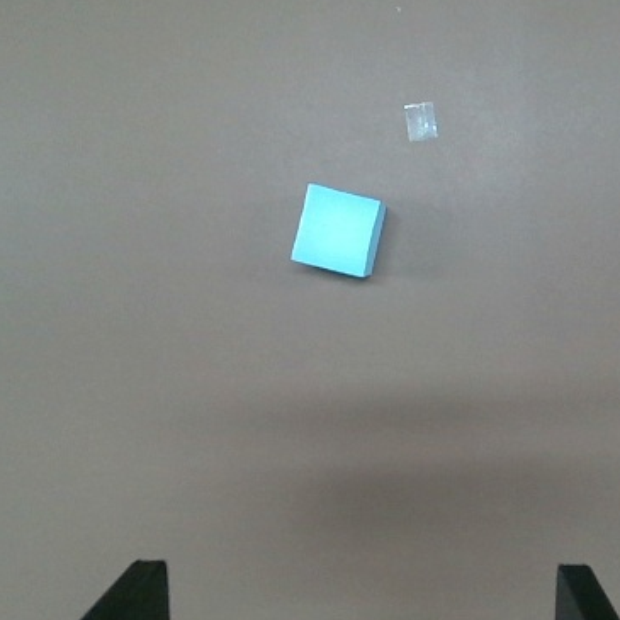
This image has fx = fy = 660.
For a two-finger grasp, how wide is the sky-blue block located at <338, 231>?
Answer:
about 6.3 centimetres
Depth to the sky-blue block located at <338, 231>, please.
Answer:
about 52.0 centimetres
